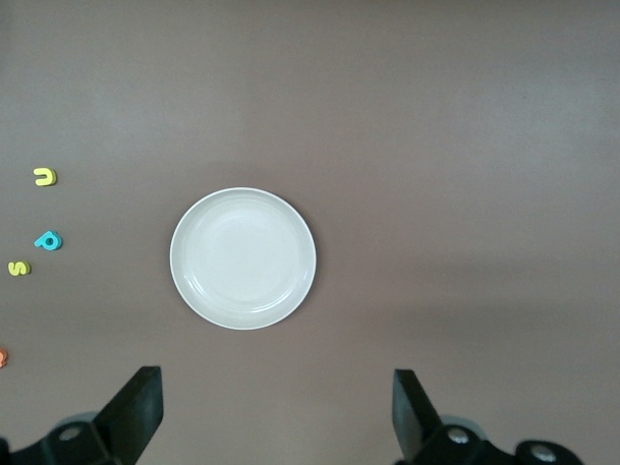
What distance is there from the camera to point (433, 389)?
58.4 cm

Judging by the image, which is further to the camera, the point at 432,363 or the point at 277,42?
the point at 432,363

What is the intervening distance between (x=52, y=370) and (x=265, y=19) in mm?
592

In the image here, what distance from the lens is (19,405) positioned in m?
0.591

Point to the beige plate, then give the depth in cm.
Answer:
(243, 256), 55.5 cm

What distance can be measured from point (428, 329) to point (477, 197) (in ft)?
0.657

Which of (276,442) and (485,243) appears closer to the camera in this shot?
(485,243)

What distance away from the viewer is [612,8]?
0.513m

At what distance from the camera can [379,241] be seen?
0.556 m

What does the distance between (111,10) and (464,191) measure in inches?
20.89

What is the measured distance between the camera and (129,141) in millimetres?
535

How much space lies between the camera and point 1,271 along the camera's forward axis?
56.1cm

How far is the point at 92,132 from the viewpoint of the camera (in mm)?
533

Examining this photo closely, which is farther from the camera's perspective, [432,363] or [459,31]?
[432,363]

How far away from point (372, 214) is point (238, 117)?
22.5 centimetres

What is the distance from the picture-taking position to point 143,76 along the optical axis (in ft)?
1.716

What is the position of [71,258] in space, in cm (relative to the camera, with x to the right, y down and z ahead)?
(-34.2, 3.8, 55.9)

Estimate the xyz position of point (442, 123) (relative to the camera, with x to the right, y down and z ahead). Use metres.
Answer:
(0.179, -0.147, 0.533)
